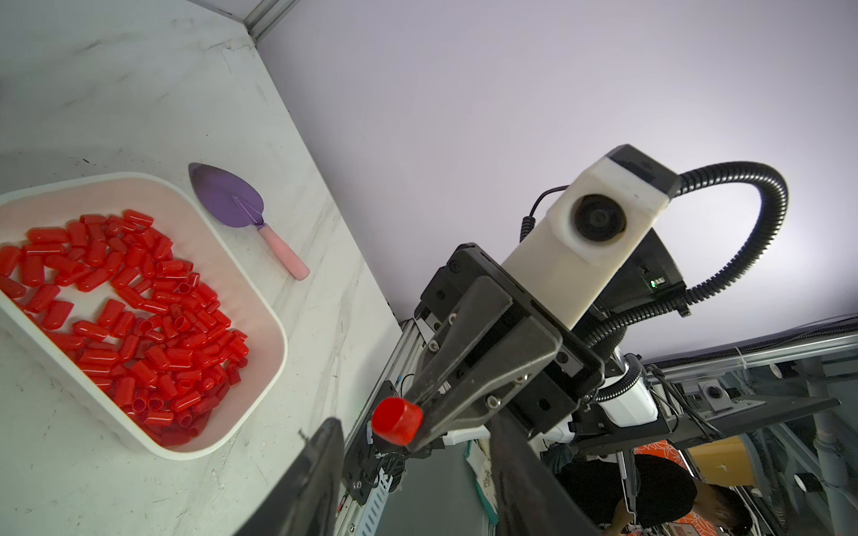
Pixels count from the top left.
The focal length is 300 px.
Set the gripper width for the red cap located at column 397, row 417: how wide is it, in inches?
Roughly 0.6 inches

